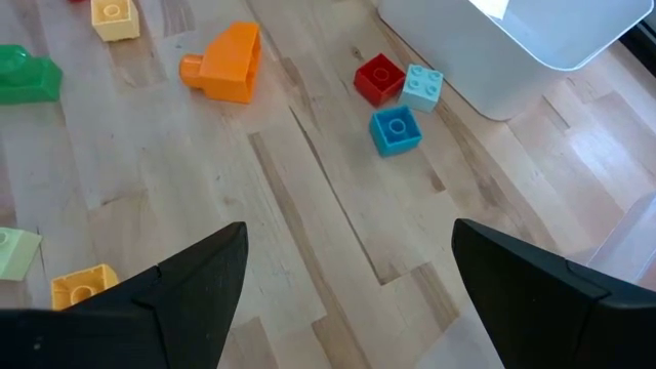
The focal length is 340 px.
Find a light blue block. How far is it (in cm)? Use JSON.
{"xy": [395, 129], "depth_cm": 27.6}
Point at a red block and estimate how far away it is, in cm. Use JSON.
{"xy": [379, 75], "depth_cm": 29.3}
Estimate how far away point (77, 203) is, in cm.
24.9
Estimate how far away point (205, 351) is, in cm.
7.7
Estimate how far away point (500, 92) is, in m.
0.272
